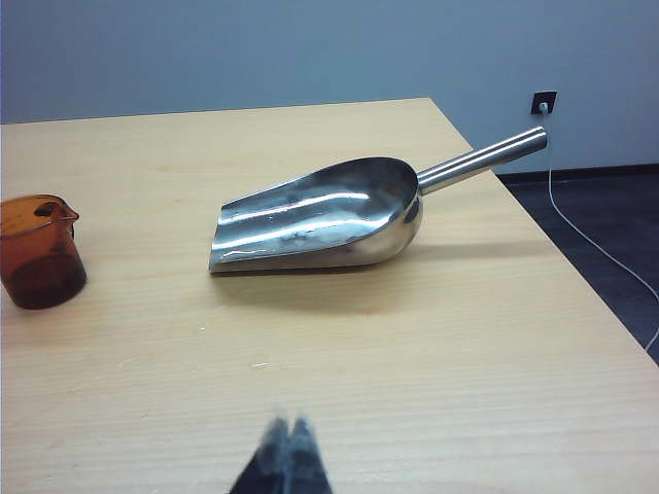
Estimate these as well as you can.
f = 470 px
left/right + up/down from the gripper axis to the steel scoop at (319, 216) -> Left by 10 millimetres; down by 97 millimetres.
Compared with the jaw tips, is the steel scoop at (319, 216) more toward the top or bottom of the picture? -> Top.
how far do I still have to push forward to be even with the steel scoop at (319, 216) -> 275 millimetres.
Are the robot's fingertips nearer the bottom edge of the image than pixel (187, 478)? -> No.
